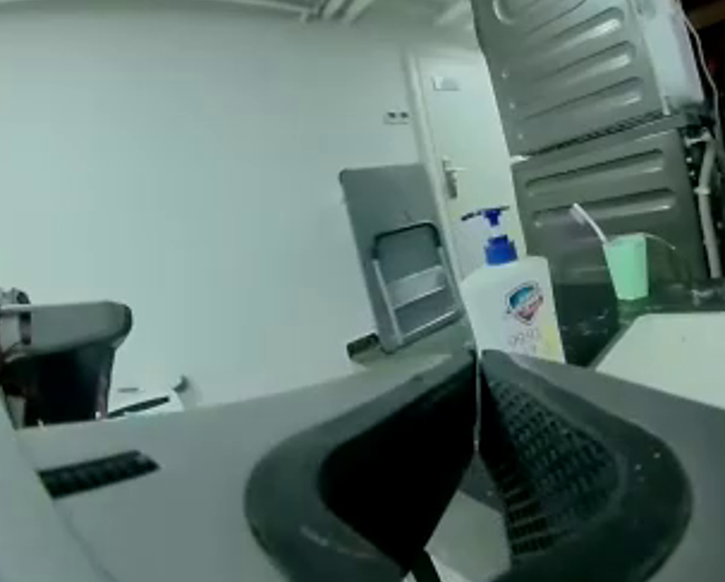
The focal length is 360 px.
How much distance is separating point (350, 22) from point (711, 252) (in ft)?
8.79

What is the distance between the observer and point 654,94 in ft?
1.73

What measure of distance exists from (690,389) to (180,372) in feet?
7.00

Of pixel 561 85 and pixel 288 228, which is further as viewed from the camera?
pixel 288 228

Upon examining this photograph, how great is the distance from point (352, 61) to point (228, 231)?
1.45 m

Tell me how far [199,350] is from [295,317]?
547mm

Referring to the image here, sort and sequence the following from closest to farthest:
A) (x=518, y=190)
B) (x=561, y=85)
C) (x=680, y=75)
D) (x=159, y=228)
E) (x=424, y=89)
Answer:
(x=680, y=75), (x=561, y=85), (x=518, y=190), (x=159, y=228), (x=424, y=89)

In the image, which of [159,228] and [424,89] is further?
[424,89]

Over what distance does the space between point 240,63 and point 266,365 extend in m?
1.75

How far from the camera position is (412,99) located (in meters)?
2.52

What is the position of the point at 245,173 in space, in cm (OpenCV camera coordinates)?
(-69.3, -63.1, 205.0)

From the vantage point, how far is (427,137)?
8.434 ft

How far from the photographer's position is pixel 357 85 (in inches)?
90.79

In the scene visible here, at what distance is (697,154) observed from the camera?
1.745 feet

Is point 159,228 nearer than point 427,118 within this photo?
Yes

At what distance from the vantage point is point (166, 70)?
5.852 feet

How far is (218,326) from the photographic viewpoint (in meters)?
2.05

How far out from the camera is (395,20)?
2390 millimetres

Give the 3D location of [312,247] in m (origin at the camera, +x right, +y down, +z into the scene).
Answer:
(-0.305, -0.251, 2.255)

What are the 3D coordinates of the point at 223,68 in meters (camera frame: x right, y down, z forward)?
(-0.906, -1.235, 1.920)

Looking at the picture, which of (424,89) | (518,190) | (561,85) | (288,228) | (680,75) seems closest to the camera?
(680,75)

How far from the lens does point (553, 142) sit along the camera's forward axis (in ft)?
2.61

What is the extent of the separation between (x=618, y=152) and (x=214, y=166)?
6.499 feet
